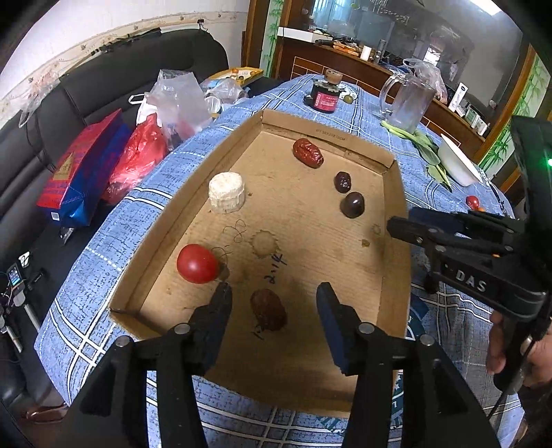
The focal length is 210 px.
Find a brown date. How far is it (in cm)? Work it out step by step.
Location: (268, 310)
Opposite edges: (253, 314), (283, 305)
Apparent size = √((283 - 253)² + (314 - 305)²) = 31 px
True size ≈ 2.2 cm
Depth = focal length · true size / apparent size = 210 · 2.2 / 31 = 14.9 cm
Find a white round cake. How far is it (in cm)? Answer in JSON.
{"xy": [226, 192], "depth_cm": 17.7}
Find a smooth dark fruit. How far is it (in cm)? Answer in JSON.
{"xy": [352, 204], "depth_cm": 20.6}
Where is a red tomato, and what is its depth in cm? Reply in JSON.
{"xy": [197, 263], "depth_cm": 14.2}
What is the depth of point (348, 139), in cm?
25.7
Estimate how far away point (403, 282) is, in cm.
15.5
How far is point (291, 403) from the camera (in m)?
0.098
